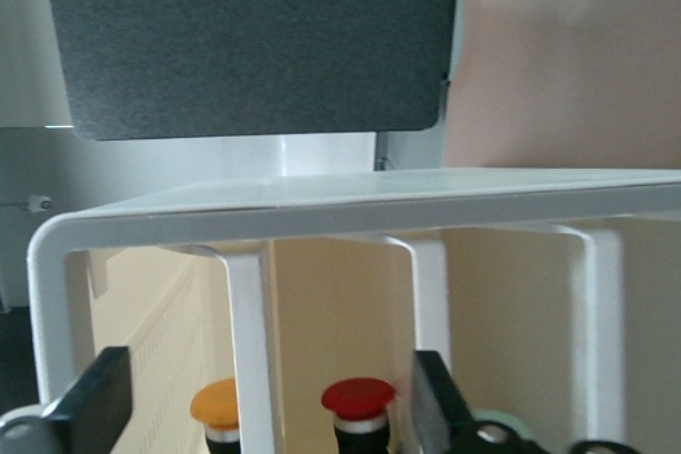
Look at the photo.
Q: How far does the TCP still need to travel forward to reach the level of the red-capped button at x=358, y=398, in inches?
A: 3.9
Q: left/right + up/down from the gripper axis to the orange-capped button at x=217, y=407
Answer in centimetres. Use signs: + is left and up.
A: (3.1, -5.2)
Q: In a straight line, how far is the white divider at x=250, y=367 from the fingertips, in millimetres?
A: 21
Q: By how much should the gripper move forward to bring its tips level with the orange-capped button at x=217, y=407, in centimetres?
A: 7.9
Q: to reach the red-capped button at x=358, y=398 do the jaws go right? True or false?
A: True.
